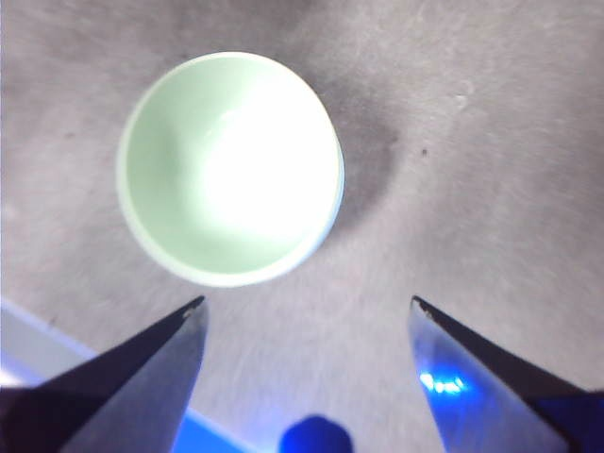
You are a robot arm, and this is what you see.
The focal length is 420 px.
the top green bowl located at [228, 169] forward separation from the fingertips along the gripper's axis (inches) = 8.4
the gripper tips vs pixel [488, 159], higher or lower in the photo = lower
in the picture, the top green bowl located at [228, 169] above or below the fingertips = above
